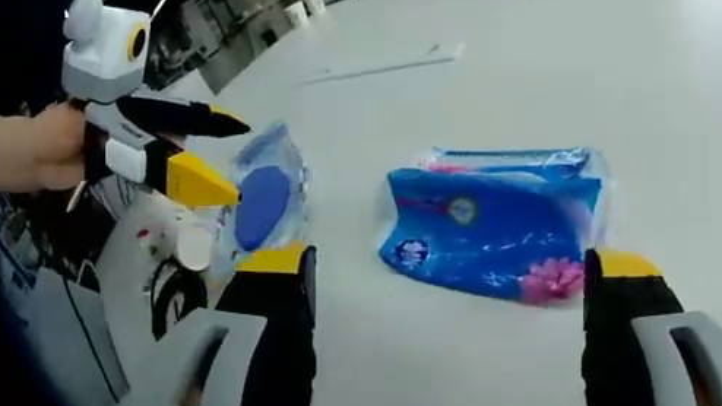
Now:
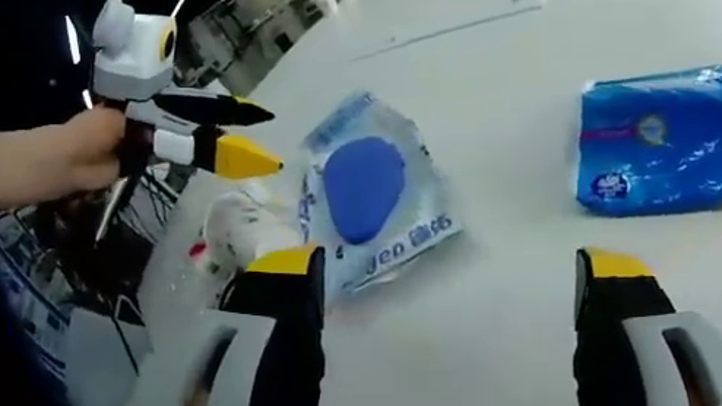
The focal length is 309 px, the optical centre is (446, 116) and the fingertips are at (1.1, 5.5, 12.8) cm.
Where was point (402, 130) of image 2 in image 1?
[295, 165]
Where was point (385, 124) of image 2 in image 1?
[288, 157]
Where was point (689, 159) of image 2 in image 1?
[496, 246]
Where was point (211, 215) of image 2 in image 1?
[154, 207]
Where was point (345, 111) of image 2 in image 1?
[264, 138]
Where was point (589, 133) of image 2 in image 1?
[405, 202]
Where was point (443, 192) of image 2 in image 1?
[301, 226]
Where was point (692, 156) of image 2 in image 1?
[500, 244]
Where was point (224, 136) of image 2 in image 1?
[177, 154]
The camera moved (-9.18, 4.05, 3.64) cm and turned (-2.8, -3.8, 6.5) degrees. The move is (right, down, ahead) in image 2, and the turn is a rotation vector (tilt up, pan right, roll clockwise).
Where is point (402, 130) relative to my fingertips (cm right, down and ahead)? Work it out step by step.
In image 1: (295, 165)
Lens distortion: too large to triangulate
Depth by eye ≈ 26.2 cm
Right of the camera = (x - centre x) * depth / focal length = (402 - 446) * 26.2 / 309 = -3.7 cm
Down from the camera = (y - centre y) * depth / focal length = (130 - 116) * 26.2 / 309 = 1.2 cm
Offset = (right, down, depth) - fingertips = (-3.7, 1.2, 26.2) - (1.1, 5.5, 12.8) = (-4.8, -4.3, 13.4) cm
If I closed now, would that point be between the fingertips? no
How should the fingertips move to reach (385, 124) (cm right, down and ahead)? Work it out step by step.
In image 1: (288, 157)
Lens distortion: too large to triangulate
Depth by eye ≈ 28.6 cm
Right of the camera ≈ -5.8 cm
Down from the camera ≈ 0.8 cm
Offset = (right, down, depth) - fingertips = (-5.8, 0.8, 28.6) - (1.1, 5.5, 12.8) = (-6.9, -4.7, 15.8) cm
If I closed now, would that point be between the fingertips? no
